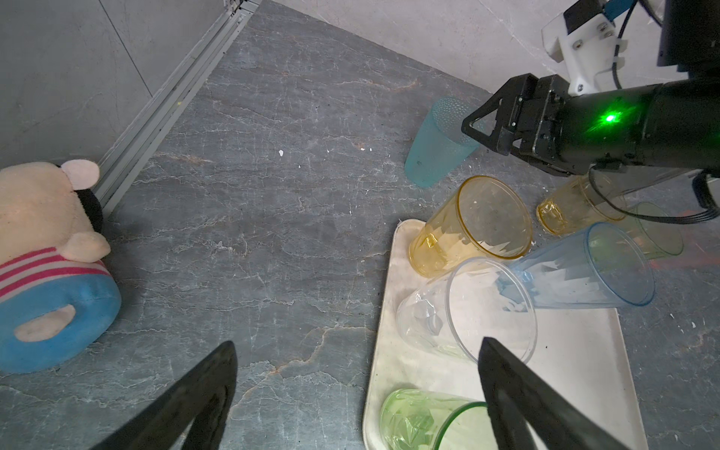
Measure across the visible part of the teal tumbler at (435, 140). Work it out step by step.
Real size ≈ 7.1 cm
Opposite edges: (418, 131), (466, 157)
Size in the image = √((466 - 418)² + (157 - 131)²) = 55 px
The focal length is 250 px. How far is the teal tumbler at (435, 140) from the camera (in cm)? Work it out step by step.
Depth = focal length × real size / size in the image = 250 × 7.1 / 55 = 32.3 cm
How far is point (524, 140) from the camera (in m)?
0.232
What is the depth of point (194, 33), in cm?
46.5
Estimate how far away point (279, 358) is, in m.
0.277
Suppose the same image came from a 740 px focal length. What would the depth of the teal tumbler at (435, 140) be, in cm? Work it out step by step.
Depth = focal length × real size / size in the image = 740 × 7.1 / 55 = 95.5 cm
